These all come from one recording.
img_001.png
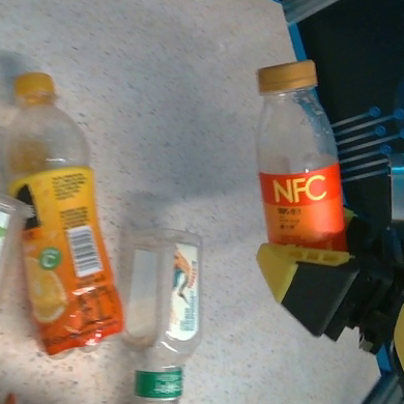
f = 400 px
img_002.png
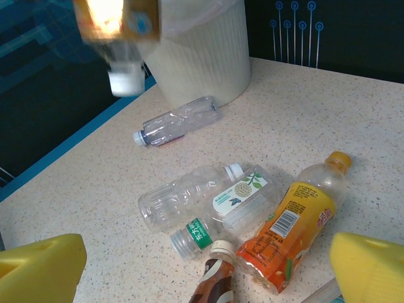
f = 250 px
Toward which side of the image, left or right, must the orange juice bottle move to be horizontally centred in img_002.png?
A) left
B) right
A
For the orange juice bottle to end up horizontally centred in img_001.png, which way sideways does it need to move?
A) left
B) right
B
